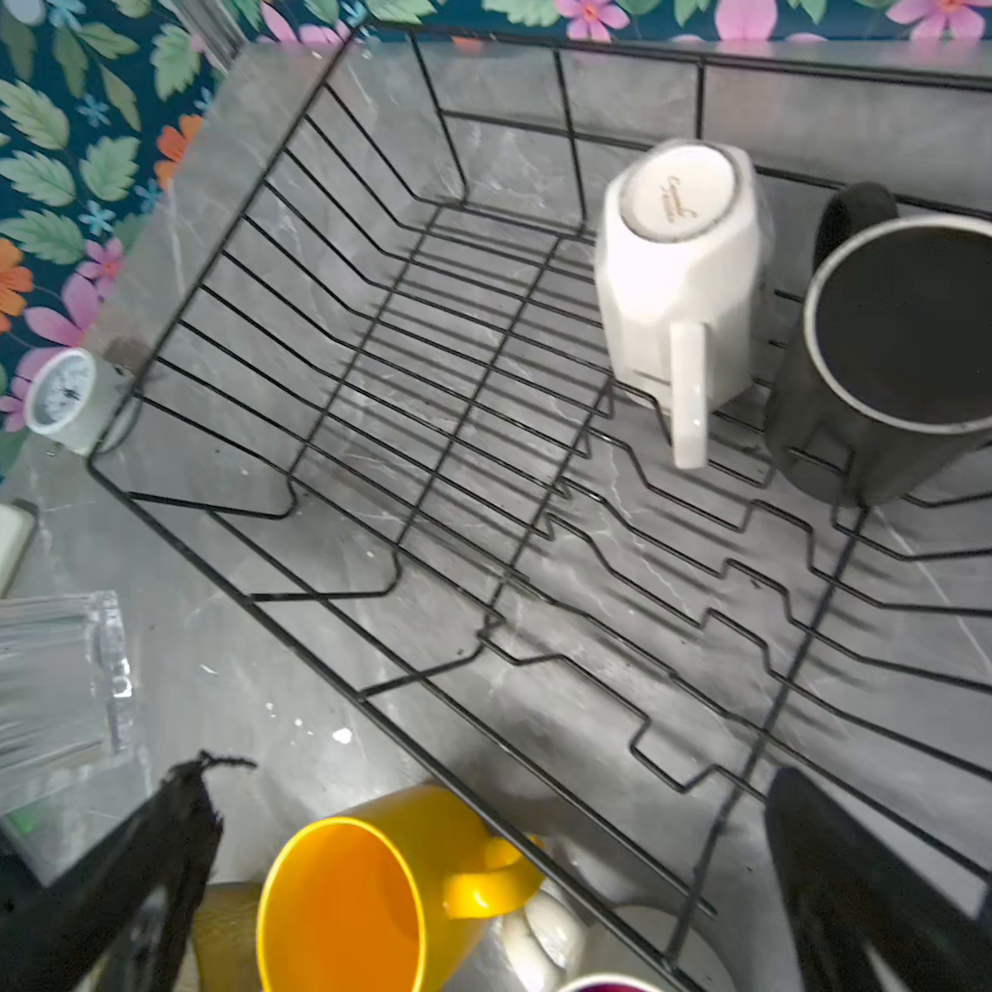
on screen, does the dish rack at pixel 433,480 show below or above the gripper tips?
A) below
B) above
B) above
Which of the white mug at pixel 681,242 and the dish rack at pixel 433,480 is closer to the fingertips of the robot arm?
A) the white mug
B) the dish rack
A) the white mug
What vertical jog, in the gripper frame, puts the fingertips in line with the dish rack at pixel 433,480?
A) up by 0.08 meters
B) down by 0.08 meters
B) down by 0.08 meters
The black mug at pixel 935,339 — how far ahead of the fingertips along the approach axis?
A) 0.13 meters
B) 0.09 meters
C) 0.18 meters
A) 0.13 meters
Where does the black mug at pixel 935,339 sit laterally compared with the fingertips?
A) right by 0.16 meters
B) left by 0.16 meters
A) right by 0.16 meters
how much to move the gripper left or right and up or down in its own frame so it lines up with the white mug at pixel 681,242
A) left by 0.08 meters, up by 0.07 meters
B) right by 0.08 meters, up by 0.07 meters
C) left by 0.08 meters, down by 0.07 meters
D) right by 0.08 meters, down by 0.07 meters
B) right by 0.08 meters, up by 0.07 meters
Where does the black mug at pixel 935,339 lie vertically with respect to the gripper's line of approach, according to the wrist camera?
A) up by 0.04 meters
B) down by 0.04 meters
A) up by 0.04 meters
